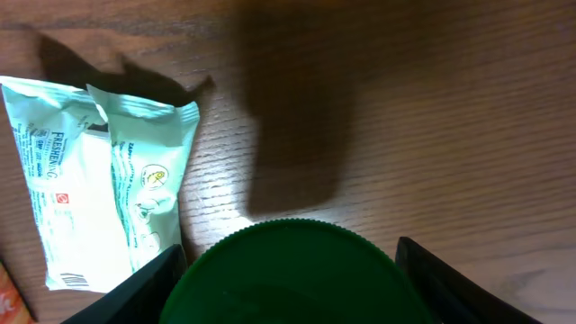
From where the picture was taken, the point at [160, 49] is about 0.14 m away.
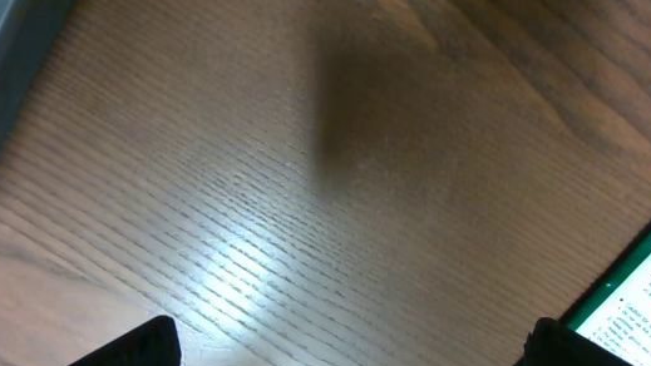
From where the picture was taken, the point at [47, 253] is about 0.20 m away.
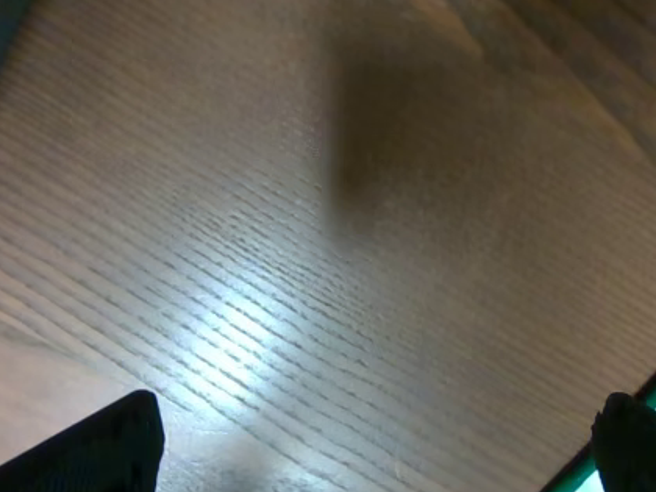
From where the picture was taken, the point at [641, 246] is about 0.19 m away.
